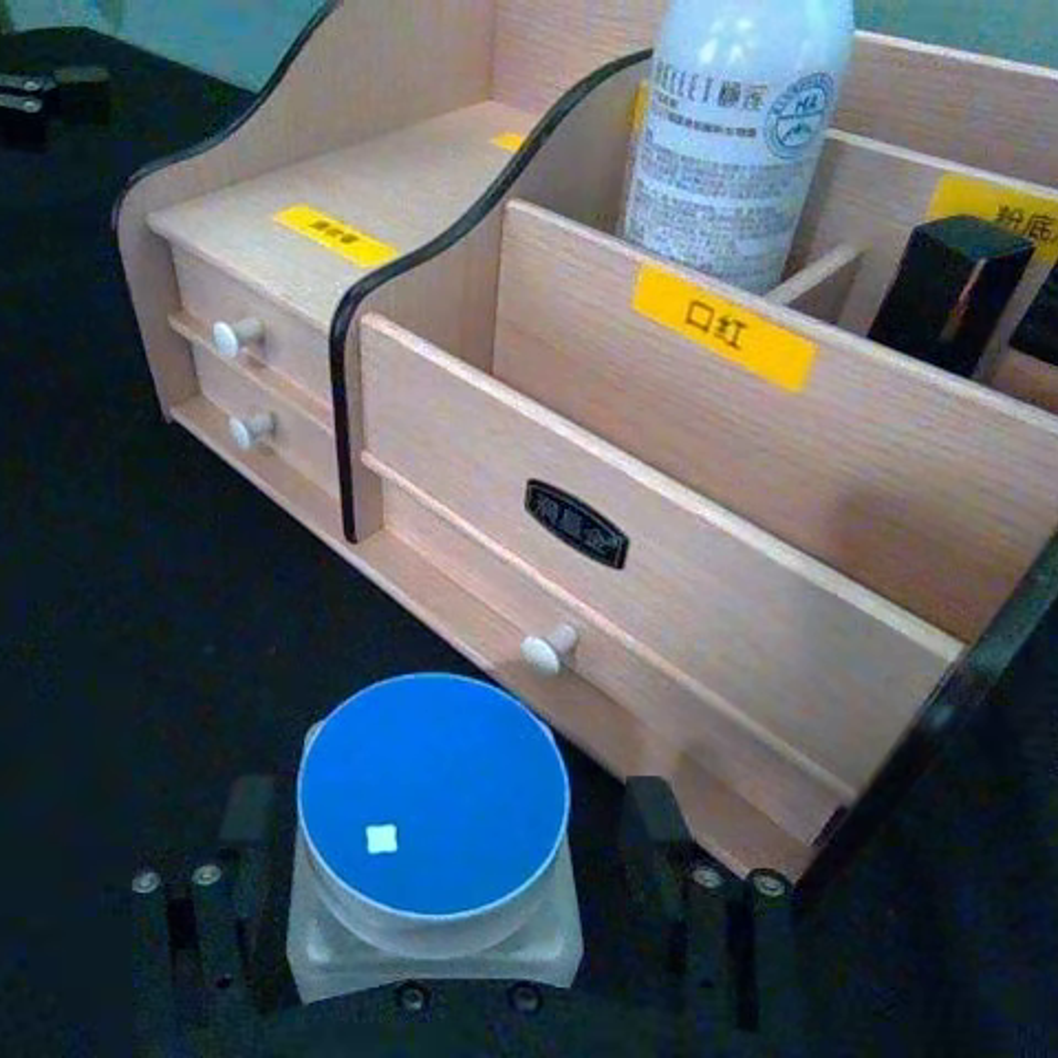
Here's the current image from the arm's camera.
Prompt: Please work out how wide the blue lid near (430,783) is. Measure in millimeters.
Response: Approximately 53 mm.

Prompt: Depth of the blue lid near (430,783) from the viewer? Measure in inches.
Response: It's 6.8 in away.

